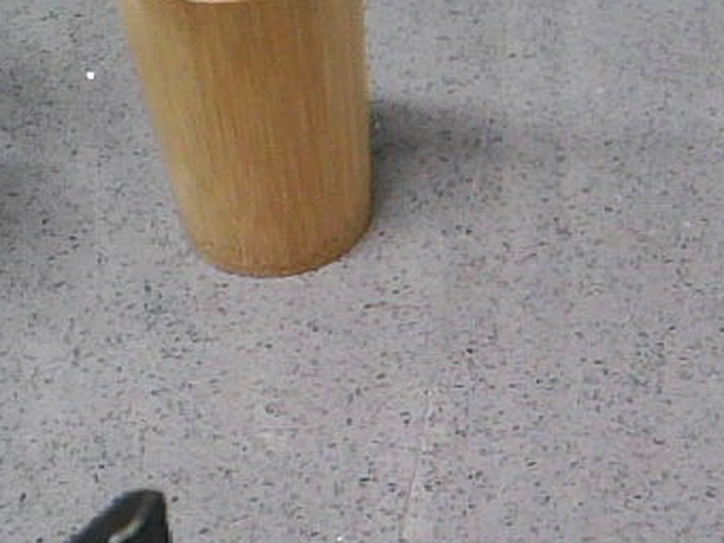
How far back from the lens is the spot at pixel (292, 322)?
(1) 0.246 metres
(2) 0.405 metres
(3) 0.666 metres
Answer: 2
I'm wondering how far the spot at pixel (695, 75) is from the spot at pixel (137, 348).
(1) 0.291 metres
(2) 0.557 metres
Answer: 1
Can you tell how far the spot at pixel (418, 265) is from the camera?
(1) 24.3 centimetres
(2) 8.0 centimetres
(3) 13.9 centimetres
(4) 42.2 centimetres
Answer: 4
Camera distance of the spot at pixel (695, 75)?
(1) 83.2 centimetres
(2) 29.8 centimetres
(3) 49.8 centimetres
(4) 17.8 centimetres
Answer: 3
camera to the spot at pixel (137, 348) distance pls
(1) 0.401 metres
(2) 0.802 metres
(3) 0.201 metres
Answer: 1
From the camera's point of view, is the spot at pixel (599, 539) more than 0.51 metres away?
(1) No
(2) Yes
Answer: 1
